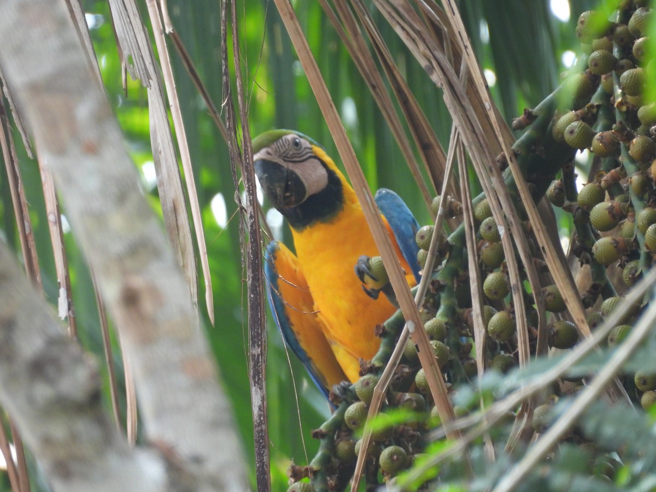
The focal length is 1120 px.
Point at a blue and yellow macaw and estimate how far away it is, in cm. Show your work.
Pixel: (327, 258)
Edges: (302, 134), (351, 380)
Size in pixels = sqrt((351 - 302)^2 + (380 - 134)^2) = 251 px
Physical size ≈ 29.0 cm
Depth = focal length * physical size / size in pixels = 1120 * 29.0 / 251 = 129.4 cm
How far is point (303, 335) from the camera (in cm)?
134.6
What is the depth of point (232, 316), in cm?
123.7
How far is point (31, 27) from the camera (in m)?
0.599
